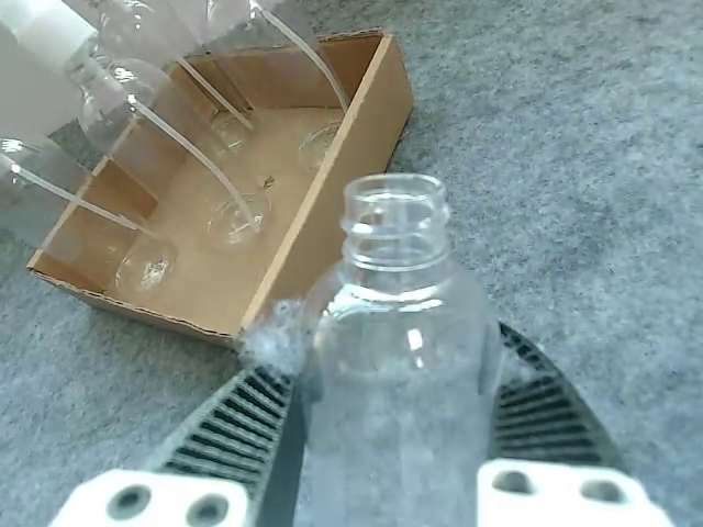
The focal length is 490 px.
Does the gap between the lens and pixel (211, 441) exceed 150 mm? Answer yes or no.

No

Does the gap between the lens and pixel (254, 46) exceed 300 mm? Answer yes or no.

No

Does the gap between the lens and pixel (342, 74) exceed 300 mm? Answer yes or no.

No

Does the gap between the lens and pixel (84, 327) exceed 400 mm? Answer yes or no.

No

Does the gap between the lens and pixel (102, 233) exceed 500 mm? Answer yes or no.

No

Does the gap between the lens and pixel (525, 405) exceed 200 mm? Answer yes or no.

No

